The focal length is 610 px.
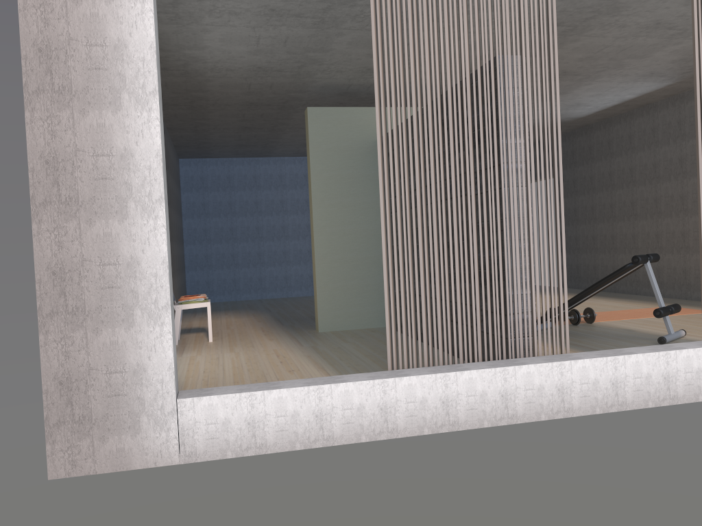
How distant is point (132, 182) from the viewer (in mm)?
2809

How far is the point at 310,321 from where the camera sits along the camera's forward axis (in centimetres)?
786

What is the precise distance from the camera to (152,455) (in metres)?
2.85

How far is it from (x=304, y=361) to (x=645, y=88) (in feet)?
18.9

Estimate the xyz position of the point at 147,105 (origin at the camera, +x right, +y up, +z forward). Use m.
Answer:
(-0.94, 0.73, 2.82)

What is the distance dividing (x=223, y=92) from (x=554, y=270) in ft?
15.5

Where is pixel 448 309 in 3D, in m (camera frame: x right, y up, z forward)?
(0.54, -0.26, 3.38)

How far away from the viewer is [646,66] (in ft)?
22.0

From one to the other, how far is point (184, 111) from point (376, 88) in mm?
5090

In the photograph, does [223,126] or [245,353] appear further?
[223,126]

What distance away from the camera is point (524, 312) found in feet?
11.4

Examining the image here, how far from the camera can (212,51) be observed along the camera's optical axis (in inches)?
216

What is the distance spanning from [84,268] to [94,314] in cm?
21

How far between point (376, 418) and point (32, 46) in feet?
7.77

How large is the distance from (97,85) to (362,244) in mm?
4373

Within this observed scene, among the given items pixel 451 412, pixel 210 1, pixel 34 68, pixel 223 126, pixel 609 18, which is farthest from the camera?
pixel 223 126

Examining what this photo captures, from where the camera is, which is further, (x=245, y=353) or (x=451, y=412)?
(x=245, y=353)

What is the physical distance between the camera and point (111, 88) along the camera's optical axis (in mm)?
2784

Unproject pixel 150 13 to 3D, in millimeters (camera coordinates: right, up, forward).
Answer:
(-928, 1157, 2815)

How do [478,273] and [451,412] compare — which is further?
[478,273]

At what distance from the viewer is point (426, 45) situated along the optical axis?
333cm

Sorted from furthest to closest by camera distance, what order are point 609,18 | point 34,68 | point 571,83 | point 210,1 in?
point 571,83
point 609,18
point 210,1
point 34,68

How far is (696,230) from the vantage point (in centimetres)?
796
